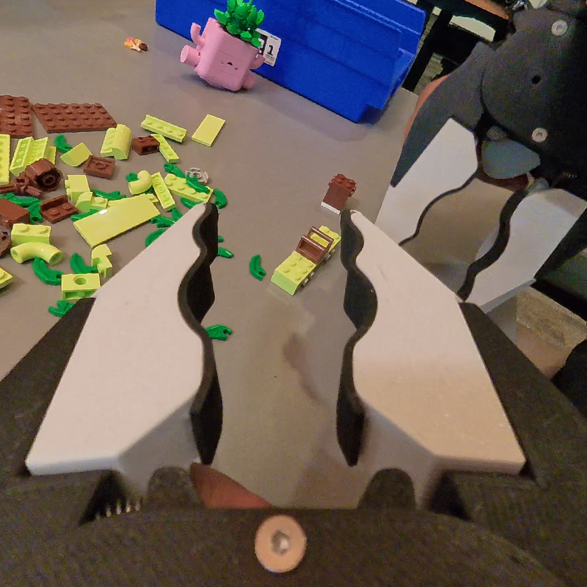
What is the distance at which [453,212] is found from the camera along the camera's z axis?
39.3 centimetres

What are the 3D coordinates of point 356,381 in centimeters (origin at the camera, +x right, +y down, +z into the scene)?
(1.1, 1.5, 7.7)

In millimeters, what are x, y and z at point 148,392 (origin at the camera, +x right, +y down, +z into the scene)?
(-24, 16, 74)

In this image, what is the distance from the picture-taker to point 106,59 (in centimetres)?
36.8

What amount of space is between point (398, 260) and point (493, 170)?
148mm

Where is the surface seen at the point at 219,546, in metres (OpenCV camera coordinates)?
(-0.009, 0.029, 0.053)

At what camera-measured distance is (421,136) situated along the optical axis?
0.20 m

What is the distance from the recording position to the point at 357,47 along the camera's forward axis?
40.4 cm

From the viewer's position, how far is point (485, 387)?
76 millimetres

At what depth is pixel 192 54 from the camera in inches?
14.65

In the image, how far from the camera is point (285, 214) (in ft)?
0.99

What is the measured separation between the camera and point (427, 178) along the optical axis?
0.658 ft

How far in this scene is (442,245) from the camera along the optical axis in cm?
34.6
